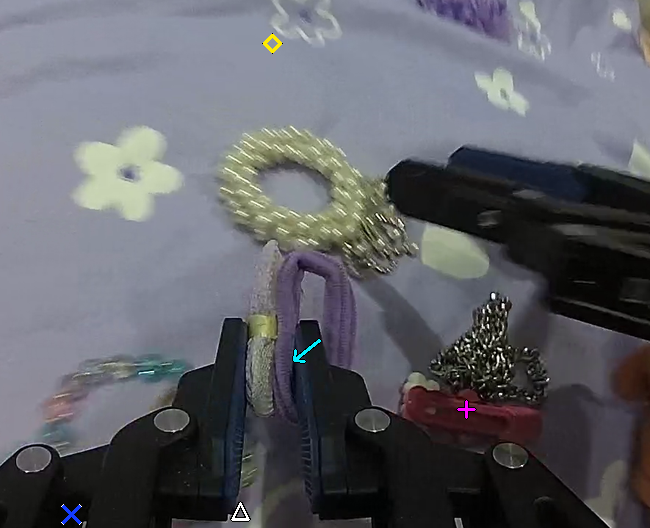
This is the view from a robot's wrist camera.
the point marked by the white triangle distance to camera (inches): 5
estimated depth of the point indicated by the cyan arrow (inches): 5
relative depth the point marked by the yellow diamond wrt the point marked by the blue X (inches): 6
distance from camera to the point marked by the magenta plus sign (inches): 6
